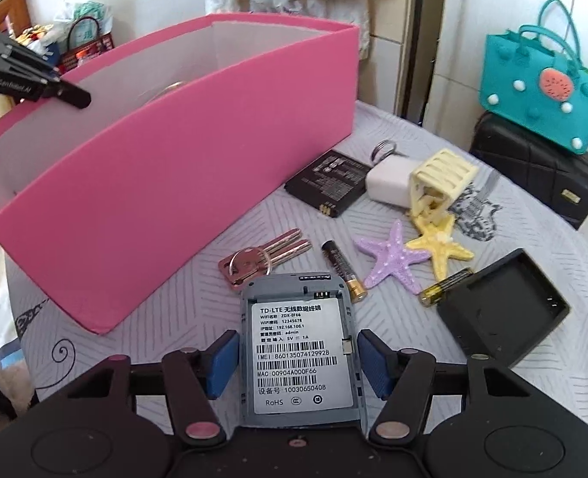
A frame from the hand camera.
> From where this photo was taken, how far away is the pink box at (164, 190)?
17.4 centimeters
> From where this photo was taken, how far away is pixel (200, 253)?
21.9 centimeters
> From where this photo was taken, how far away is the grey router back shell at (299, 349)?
13.5 centimeters
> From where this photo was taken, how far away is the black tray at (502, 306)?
16.7 centimeters
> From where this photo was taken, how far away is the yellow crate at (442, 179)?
19.0 centimeters
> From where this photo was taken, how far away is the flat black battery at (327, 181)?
25.2 centimeters
